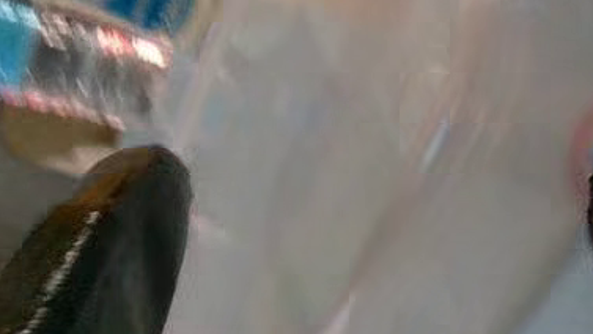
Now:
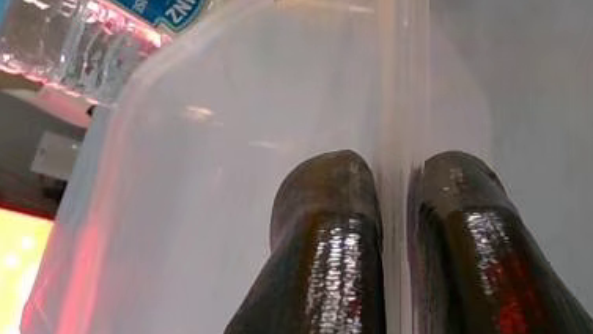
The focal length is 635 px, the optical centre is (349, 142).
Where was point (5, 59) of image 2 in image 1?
[32, 92]
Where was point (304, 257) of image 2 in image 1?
on the gripper
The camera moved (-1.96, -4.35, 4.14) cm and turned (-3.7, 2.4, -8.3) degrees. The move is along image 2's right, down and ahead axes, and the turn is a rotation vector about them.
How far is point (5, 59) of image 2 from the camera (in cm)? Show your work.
In image 1: (32, 92)
Lens distortion: small
Without the rotation = (32, 92) rotated by (3.7, -2.4, 8.3) degrees = (9, 0)
Disparity in y = 0 - 59 = -59 px
Pixels from centre = 0 - 142 = -142 px
Depth = (focal length * move down - pixels from centre * move ahead) / disparity = (635 * (-4.35) - (-142) * 4.14) / (-59) = (-2762.25 - (-587.88)) / (-59) = -2174.37 / (-59) = 36.9 cm
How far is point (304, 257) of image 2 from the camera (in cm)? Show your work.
In image 1: it moves with the camera, so can't triangulate
Depth: about 6.7 cm
